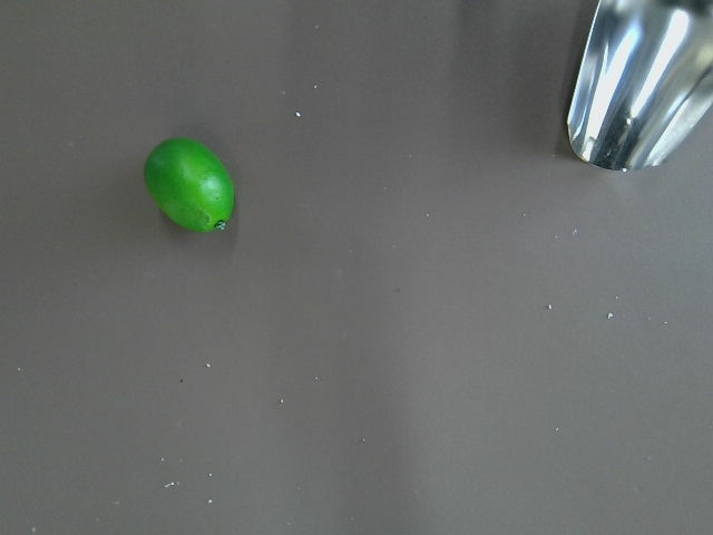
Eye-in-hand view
range delta the point at (243,164) minus the point at (689,118)	57mm.
the point at (197,463) depth from viewpoint	398mm.
distance the point at (197,463) to the point at (243,164)	231mm.
straight-line distance the point at (689,118) to the point at (394,35)	199mm.
the point at (602,328) depth estimate	356mm.
camera-to-point at (563,354) distance	360mm.
est. distance the point at (563,354) to the point at (606,236)	87mm.
